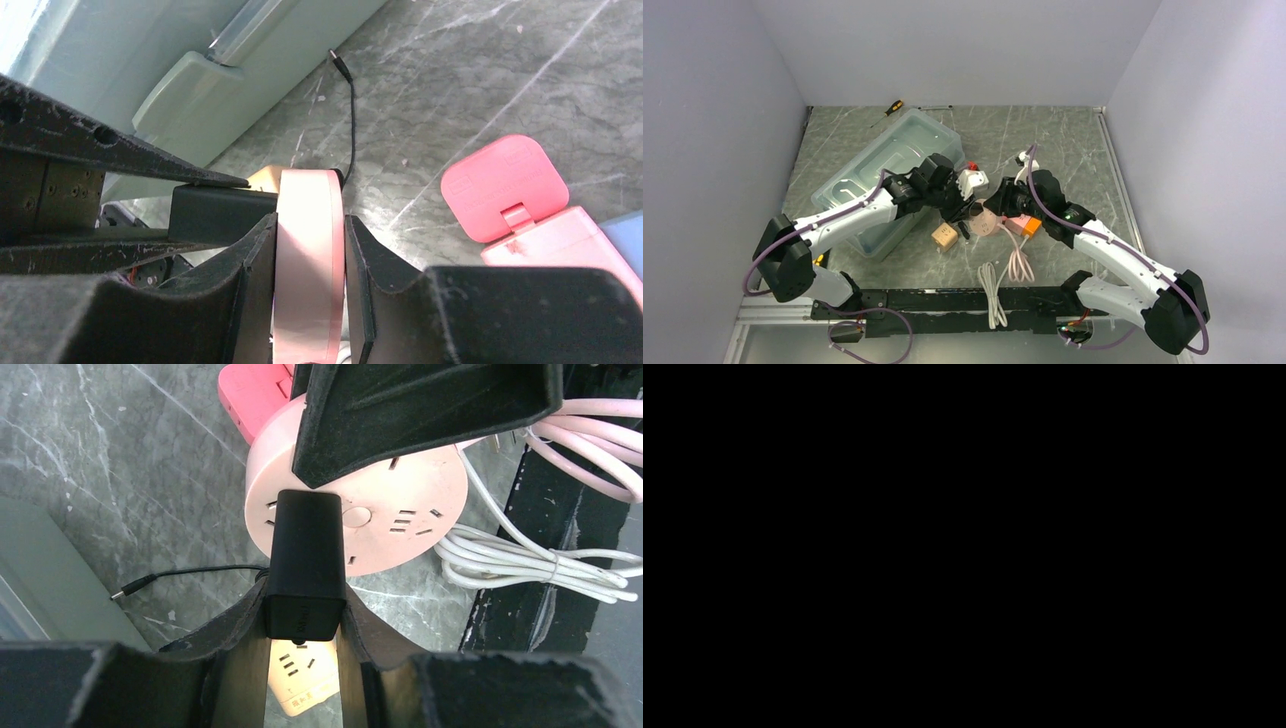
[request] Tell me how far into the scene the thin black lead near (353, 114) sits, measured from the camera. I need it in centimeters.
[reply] 31
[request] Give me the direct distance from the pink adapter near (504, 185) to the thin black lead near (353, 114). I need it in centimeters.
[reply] 15
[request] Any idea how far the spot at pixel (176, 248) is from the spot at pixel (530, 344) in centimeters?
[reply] 16
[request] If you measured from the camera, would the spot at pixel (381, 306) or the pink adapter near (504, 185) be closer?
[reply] spot at pixel (381, 306)
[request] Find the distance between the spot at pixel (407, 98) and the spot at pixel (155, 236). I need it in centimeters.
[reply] 22
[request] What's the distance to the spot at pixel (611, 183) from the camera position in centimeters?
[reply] 21
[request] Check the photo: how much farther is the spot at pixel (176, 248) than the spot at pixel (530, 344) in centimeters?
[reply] 13
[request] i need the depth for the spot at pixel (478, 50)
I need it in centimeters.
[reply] 26
